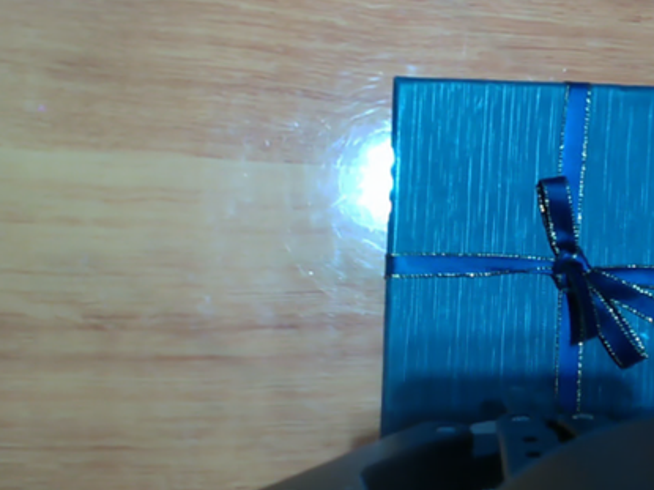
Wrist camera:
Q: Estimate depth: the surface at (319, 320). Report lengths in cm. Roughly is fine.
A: 36 centimeters, roughly.
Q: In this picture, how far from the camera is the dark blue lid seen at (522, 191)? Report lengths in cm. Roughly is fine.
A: The camera is 28 centimeters from the dark blue lid seen at (522, 191).
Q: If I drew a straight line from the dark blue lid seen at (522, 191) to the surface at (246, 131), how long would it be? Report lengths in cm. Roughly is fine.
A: Roughly 15 centimeters in a straight line.
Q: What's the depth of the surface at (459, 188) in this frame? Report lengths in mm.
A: Estimated at 281 millimeters.
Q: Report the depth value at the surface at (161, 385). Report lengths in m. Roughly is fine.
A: Roughly 0.37 meters.
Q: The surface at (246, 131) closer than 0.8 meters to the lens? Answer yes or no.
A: Yes.
